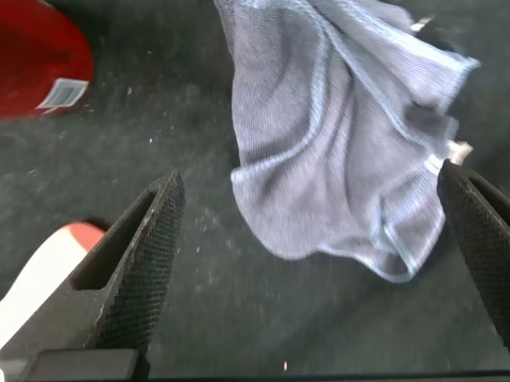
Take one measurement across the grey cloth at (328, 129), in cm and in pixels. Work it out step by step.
True size ≈ 11.6 cm
Edge pixels: (232, 109), (449, 155)
Size in pixels = √((449 − 232)² + (155 − 109)²) = 222 px
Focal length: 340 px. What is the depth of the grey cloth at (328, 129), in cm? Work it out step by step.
Depth = focal length × true size / size in pixels = 340 × 11.6 / 222 = 17.8 cm
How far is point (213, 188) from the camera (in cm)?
20.9
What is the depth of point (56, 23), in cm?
14.8
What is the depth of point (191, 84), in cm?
19.1
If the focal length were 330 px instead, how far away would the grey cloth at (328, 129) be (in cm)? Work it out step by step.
Depth = focal length × true size / size in pixels = 330 × 11.6 / 222 = 17.2 cm
